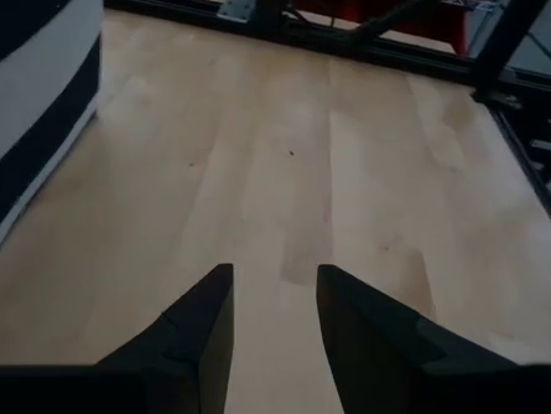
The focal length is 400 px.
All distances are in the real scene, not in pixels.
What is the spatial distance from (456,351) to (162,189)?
1.070 feet

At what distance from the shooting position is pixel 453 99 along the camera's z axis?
627 millimetres

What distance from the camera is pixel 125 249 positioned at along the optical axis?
0.303m

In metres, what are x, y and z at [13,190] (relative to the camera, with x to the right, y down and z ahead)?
(-0.187, -0.012, 0.269)

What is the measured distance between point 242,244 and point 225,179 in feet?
0.273

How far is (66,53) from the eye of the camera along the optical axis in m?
0.287

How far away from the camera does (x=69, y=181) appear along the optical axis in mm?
343

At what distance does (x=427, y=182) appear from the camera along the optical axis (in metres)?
0.456

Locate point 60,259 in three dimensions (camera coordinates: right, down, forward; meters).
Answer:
(-0.160, 0.039, 0.284)

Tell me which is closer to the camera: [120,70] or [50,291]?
[50,291]

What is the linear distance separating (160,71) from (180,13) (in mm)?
185

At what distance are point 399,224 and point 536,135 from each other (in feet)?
1.572

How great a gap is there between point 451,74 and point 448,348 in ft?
2.299

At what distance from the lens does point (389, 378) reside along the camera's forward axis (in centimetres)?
6.9

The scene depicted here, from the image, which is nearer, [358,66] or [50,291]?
[50,291]

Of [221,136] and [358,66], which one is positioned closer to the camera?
[221,136]

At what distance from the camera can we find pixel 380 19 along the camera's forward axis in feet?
2.145

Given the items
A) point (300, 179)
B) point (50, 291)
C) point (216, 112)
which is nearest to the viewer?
point (50, 291)

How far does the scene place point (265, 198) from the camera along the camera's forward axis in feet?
1.247

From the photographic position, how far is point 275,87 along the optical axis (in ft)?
1.782

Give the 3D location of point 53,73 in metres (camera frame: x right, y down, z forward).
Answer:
(-0.159, -0.096, 0.276)

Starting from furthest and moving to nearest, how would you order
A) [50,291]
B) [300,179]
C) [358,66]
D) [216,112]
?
[358,66]
[216,112]
[300,179]
[50,291]

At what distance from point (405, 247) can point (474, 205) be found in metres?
0.123
